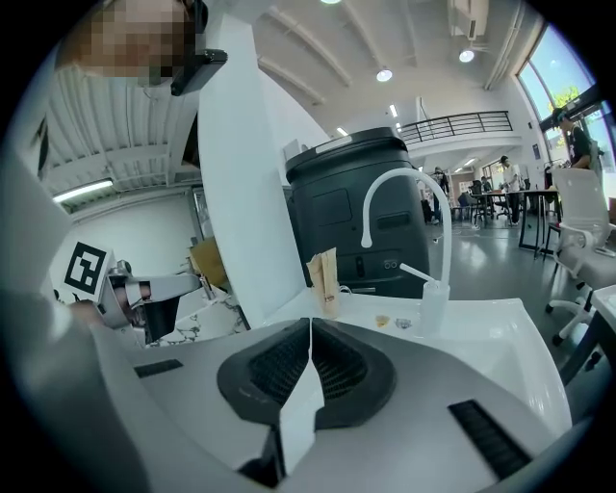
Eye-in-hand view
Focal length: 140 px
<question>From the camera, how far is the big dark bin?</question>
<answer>52.1 cm.</answer>
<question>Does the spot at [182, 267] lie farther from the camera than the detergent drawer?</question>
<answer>I'd need a view that shows the detergent drawer, and this one doesn't.</answer>
